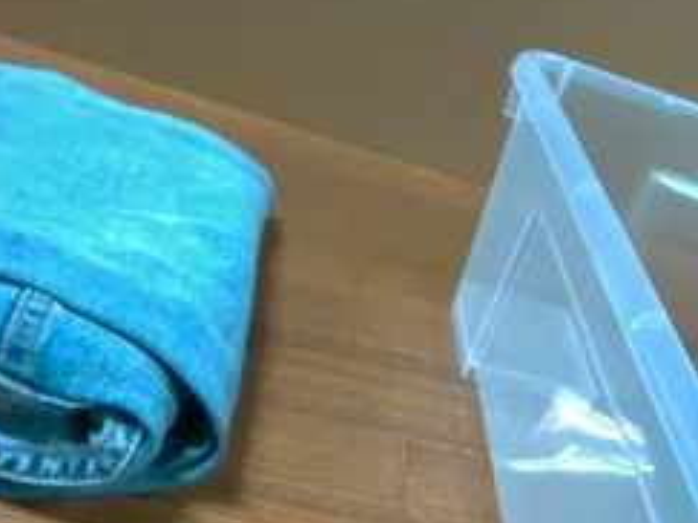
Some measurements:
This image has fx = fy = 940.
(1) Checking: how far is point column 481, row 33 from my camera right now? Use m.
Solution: Measured from the camera, point column 481, row 33 is 0.574 metres away.
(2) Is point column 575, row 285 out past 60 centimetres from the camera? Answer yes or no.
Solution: no
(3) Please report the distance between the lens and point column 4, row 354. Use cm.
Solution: In camera coordinates, point column 4, row 354 has a depth of 29.3 centimetres.
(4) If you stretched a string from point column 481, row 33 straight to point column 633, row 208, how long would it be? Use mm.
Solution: A straight line from point column 481, row 33 to point column 633, row 208 would be 167 millimetres long.
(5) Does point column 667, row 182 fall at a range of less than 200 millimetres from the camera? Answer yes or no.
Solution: no
